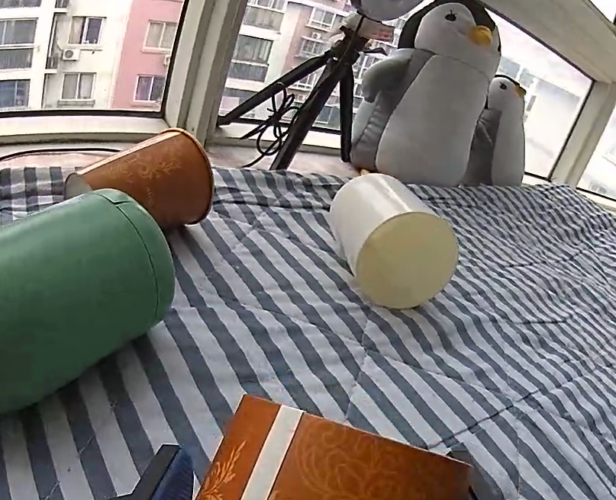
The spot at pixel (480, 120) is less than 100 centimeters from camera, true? yes
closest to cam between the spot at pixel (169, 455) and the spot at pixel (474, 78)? the spot at pixel (169, 455)
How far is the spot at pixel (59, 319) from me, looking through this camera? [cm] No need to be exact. 16 centimeters
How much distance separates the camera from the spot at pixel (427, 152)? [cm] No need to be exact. 60 centimeters
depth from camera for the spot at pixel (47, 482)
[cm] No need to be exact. 14 centimeters
